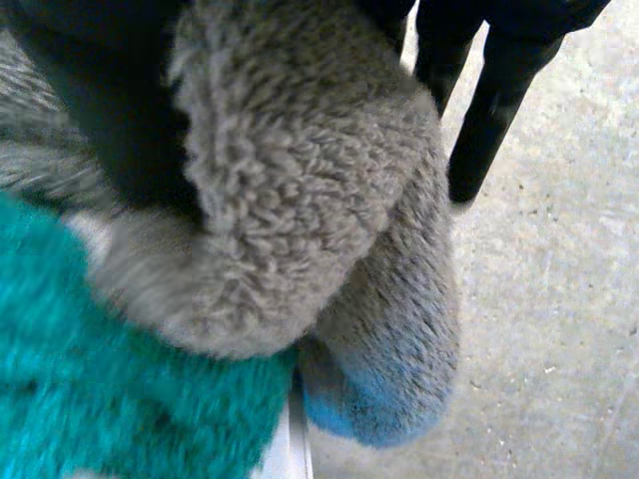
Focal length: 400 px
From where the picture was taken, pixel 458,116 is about 48 cm away.
